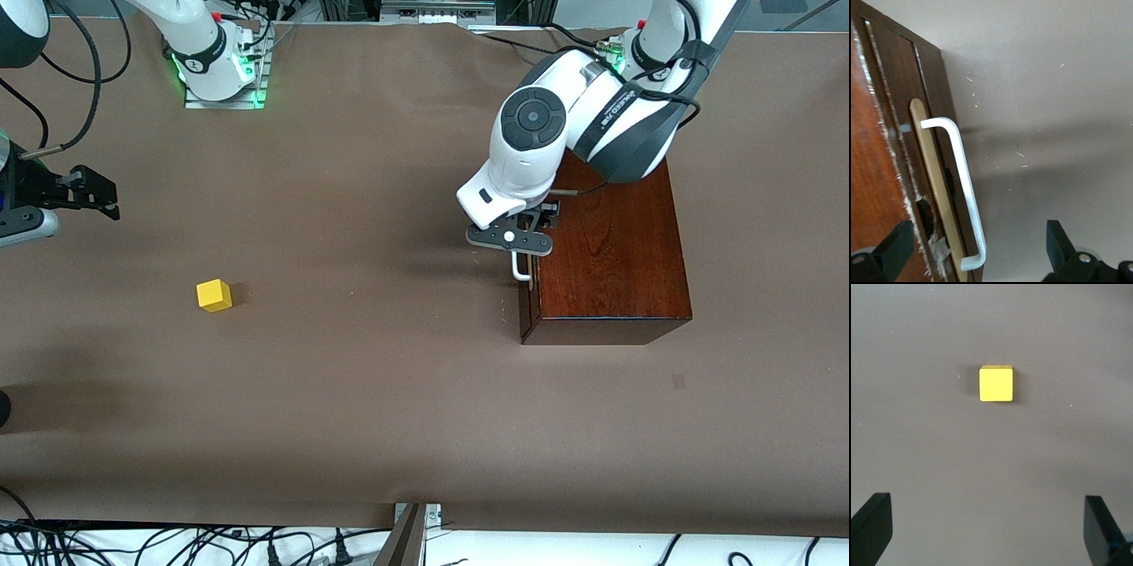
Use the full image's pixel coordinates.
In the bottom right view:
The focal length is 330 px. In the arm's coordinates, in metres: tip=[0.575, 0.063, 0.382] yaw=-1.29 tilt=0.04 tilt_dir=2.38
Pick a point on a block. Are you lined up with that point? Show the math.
Block: at (995, 383)
Spot straight below the gripper: (1012, 392)
Gap right in the image ≈ -0.024 m
Gap up in the image ≈ 0.013 m
Image right, in the arm's axes = (cos(yaw), sin(yaw)) = (cos(-1.29), sin(-1.29)) = (0.277, -0.961)
Image up, in the arm's axes = (-sin(yaw), cos(yaw)) = (0.961, 0.277)
Move = gap right × image right + gap up × image up = -0.024 × (0.277, -0.961) + 0.013 × (0.961, 0.277) = (0.006, 0.027) m
Target = tip + move = (0.575, 0.063) + (0.006, 0.027) = (0.581, 0.090) m
Length of the move = √(0.006² + 0.027²) = 0.028 m
Lined up (within 0.02 m)? 0.028 ≥ 0.02, so no
